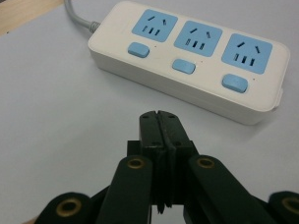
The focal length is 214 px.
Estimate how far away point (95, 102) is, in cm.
20.5
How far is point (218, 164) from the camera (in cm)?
7.2
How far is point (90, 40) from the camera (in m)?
0.200
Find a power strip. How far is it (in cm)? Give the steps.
Pixel: (192, 55)
Edges: (94, 33), (281, 89)
Size in the image = √((281 − 94)² + (89 − 33)²) = 195 px
Real size ≈ 16.8 cm
Depth = focal length × real size ÷ size in the image = 214 × 16.8 ÷ 195 = 18.4 cm
